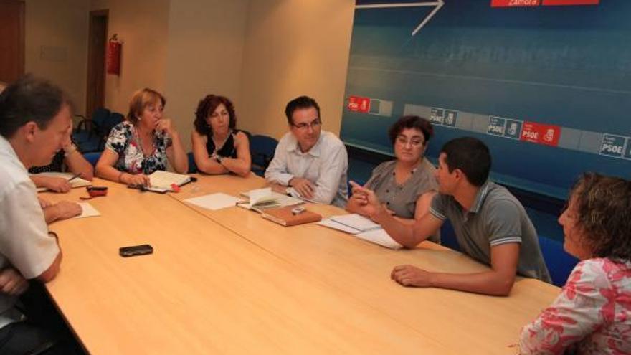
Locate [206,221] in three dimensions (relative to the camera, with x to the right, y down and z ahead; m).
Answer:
(-0.55, 0.22, 2.36)

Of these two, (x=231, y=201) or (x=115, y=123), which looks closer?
(x=231, y=201)

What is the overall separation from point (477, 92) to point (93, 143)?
184 inches

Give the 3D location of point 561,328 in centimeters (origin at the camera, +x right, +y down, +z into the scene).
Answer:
(63, 39, 120)

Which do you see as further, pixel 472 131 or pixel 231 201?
pixel 472 131

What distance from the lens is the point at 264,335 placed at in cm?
137

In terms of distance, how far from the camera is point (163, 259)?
1846mm

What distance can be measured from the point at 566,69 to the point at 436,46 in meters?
1.05

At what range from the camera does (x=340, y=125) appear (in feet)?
15.4

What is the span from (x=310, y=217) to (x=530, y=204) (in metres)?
1.69

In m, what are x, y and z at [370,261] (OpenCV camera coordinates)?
(0.24, 0.36, 2.03)

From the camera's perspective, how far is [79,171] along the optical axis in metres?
2.86

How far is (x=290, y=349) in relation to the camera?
1308 mm

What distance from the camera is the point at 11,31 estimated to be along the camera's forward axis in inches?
279

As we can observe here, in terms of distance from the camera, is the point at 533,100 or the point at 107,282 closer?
the point at 107,282

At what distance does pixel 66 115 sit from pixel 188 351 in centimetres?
94

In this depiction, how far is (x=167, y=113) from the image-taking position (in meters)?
5.68

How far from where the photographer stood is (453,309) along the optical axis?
1.64 metres

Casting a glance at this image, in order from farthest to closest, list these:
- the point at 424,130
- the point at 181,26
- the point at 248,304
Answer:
1. the point at 181,26
2. the point at 424,130
3. the point at 248,304

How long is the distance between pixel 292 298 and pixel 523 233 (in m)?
0.98

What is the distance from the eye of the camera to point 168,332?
1.34m

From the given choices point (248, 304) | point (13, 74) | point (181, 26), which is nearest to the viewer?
point (248, 304)

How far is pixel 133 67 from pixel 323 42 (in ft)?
9.52
